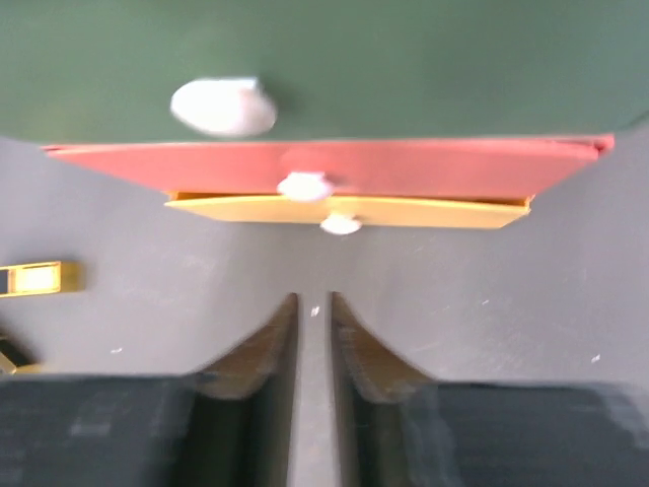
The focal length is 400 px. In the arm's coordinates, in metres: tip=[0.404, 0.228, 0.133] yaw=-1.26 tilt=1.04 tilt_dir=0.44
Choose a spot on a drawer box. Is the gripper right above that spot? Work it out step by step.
Drawer box: pixel (325, 167)
Spot straight below the gripper: (355, 303)
Error right in the image ≈ 0.007 m, ignoring height (the point only appears left of the landing spot because of the viewpoint)
Error up in the image ≈ 0.046 m
Image right, in the arm's axes = (cos(yaw), sin(yaw)) = (cos(-1.26), sin(-1.26)) = (0.306, -0.952)
Image up, in the arm's axes = (-sin(yaw), cos(yaw)) = (0.952, 0.306)
Move = error right * image right + error up * image up = 0.007 * (0.306, -0.952) + 0.046 * (0.952, 0.306) = (0.046, 0.007) m
Target = tip + move = (0.404, 0.228) + (0.046, 0.007) = (0.450, 0.235) m
Distance to move = sqrt(0.046^2 + 0.007^2) = 0.047 m
Lined up (within 0.02 m)? 0.047 >= 0.02, so no
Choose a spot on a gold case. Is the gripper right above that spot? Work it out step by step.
Gold case: pixel (35, 276)
Spot straight below the gripper: (355, 303)
Error right in the image ≈ -0.237 m
Error up in the image ≈ 0.020 m
Image right, in the arm's axes = (cos(yaw), sin(yaw)) = (cos(-1.26), sin(-1.26)) = (0.306, -0.952)
Image up, in the arm's axes = (-sin(yaw), cos(yaw)) = (0.952, 0.306)
Move = error right * image right + error up * image up = -0.237 * (0.306, -0.952) + 0.020 * (0.952, 0.306) = (-0.053, 0.232) m
Target = tip + move = (0.404, 0.228) + (-0.053, 0.232) = (0.351, 0.460) m
Distance to move = sqrt((-0.053)^2 + 0.232^2) = 0.238 m
Lined up (within 0.02 m)? 0.238 >= 0.02, so no
